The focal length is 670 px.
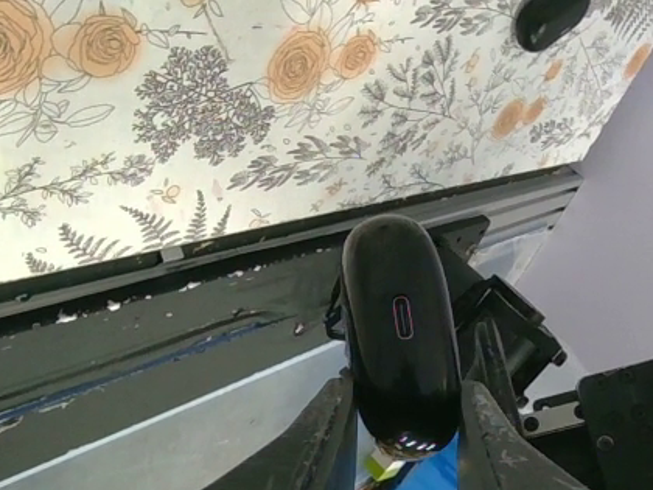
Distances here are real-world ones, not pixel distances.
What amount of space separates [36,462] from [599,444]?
0.336 metres

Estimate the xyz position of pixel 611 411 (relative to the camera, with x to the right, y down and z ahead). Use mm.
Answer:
(106, 62, 234)

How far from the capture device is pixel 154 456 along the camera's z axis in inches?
20.19

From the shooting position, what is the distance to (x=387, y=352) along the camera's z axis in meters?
0.144

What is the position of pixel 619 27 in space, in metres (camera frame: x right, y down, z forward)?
(0.265, -0.197, 0.590)

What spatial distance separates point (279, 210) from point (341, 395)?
0.307 meters

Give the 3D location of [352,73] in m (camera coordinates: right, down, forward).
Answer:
(0.016, -0.097, 0.391)

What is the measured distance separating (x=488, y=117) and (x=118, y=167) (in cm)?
31.4

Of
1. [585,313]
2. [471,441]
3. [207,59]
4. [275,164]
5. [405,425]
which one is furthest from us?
[585,313]

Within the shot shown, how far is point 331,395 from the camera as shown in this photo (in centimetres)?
12.5

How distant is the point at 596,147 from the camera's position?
77.2 centimetres

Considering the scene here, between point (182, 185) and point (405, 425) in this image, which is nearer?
point (405, 425)

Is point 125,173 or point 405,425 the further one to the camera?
point 125,173

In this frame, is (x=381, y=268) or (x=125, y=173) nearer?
(x=381, y=268)

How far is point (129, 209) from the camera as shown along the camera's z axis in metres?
0.344

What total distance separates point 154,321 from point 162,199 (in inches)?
3.60

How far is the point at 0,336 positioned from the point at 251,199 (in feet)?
0.482

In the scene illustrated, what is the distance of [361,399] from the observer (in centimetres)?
14.2

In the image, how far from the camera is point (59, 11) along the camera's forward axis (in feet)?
0.861

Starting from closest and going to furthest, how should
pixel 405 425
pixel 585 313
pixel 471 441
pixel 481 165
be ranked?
pixel 471 441 → pixel 405 425 → pixel 481 165 → pixel 585 313

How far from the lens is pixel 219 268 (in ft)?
1.405

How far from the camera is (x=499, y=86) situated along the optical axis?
1.687 ft
